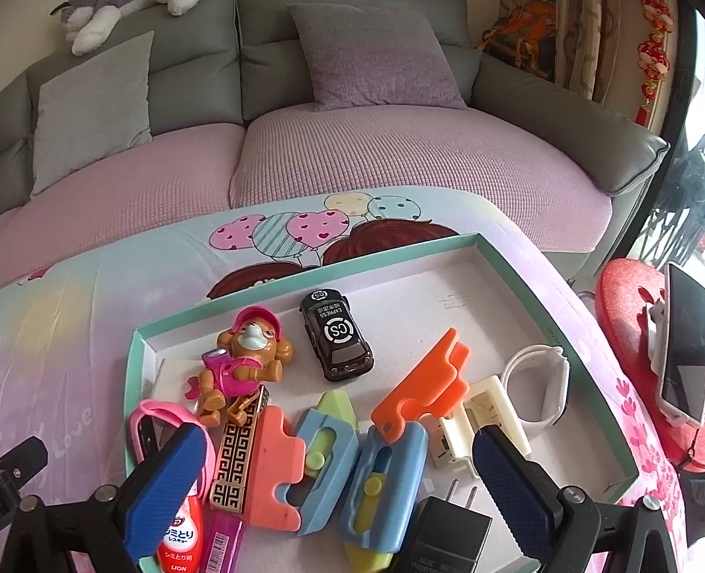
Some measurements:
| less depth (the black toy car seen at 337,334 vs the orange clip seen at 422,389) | orange clip |
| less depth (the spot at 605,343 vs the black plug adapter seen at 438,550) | black plug adapter seen at 438,550 |
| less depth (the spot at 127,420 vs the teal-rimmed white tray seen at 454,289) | spot at 127,420 |
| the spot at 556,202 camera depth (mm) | 509 |
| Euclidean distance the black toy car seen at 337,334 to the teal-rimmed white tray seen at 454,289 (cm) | 11.4 |
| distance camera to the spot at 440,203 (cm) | 35.7 |
